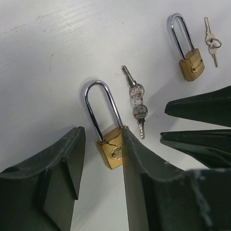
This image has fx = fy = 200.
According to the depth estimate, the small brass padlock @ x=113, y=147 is seventeen centimetres from the camera.
